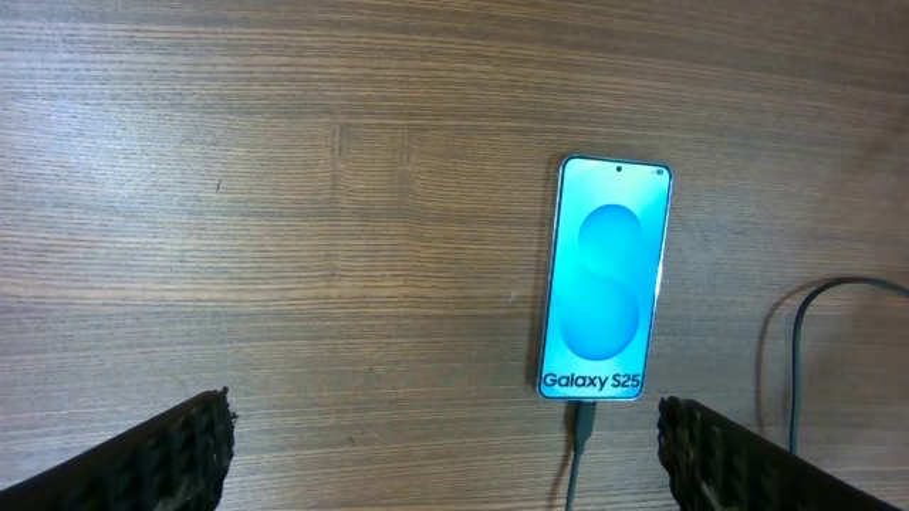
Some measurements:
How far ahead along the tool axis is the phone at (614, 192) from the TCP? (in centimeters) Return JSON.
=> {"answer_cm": 18.5}
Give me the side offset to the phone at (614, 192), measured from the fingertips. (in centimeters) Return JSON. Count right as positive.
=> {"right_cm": 9.2}
